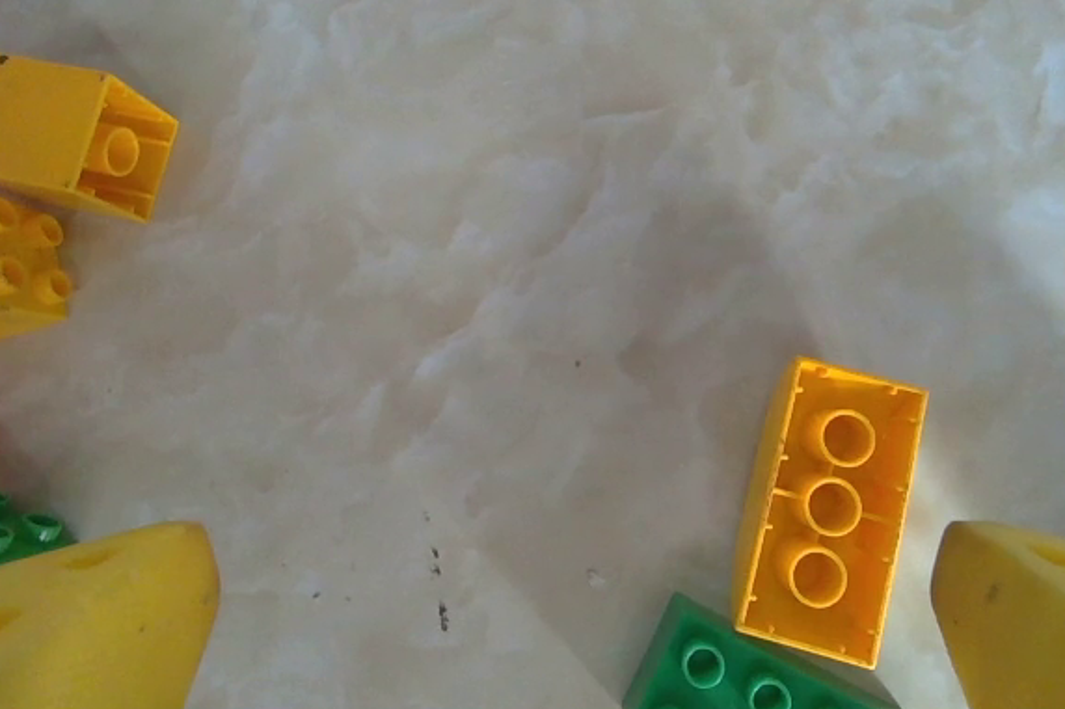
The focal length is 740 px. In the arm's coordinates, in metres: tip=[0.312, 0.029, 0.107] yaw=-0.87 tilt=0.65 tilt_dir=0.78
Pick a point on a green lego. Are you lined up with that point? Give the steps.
Green lego: at (702, 674)
Going straight down, the gripper lands at: (595, 493)
Gap right in the image ≈ 0.024 m
Gap up in the image ≈ -0.038 m
Image right, in the arm's axes = (cos(yaw), sin(yaw)) = (cos(-0.87), sin(-0.87)) = (0.645, -0.764)
Image up, in the arm's axes = (-sin(yaw), cos(yaw)) = (0.764, 0.645)
Move = gap right × image right + gap up × image up = 0.024 × (0.645, -0.764) + (-0.038) × (0.764, 0.645) = (-0.014, -0.043) m
Target = tip + move = (0.312, 0.029) + (-0.014, -0.043) = (0.298, -0.014) m
Distance to move = √((-0.014)² + (-0.043)²) = 0.045 m
Lined up (within 0.02 m)? 0.045 ≥ 0.02, so no
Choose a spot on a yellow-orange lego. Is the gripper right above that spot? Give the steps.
Yellow-orange lego: at (829, 484)
Going straight down, the gripper lands at: (595, 493)
Gap right in the image ≈ 0.056 m
Gap up in the image ≈ 0.004 m
Image right, in the arm's axes = (cos(yaw), sin(yaw)) = (cos(-0.87), sin(-0.87)) = (0.645, -0.764)
Image up, in the arm's axes = (-sin(yaw), cos(yaw)) = (0.764, 0.645)
Move = gap right × image right + gap up × image up = 0.056 × (0.645, -0.764) + 0.004 × (0.764, 0.645) = (0.039, -0.040) m
Target = tip + move = (0.312, 0.029) + (0.039, -0.040) = (0.351, -0.011) m
Distance to move = √(0.039² + (-0.040)²) = 0.056 m
Lined up (within 0.02 m)? 0.056 ≥ 0.02, so no
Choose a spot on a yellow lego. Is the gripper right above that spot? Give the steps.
Yellow lego: at (69, 136)
Going straight down, the gripper lands at: (595, 493)
Gap right in the image ≈ -0.128 m
Gap up in the image ≈ 0.087 m
Image right, in the arm's axes = (cos(yaw), sin(yaw)) = (cos(-0.87), sin(-0.87)) = (0.645, -0.764)
Image up, in the arm's axes = (-sin(yaw), cos(yaw)) = (0.764, 0.645)
Move = gap right × image right + gap up × image up = -0.128 × (0.645, -0.764) + 0.087 × (0.764, 0.645) = (-0.016, 0.154) m
Target = tip + move = (0.312, 0.029) + (-0.016, 0.154) = (0.296, 0.183) m
Distance to move = √((-0.016)² + 0.154²) = 0.155 m
Lined up (within 0.02 m)? 0.155 ≥ 0.02, so no
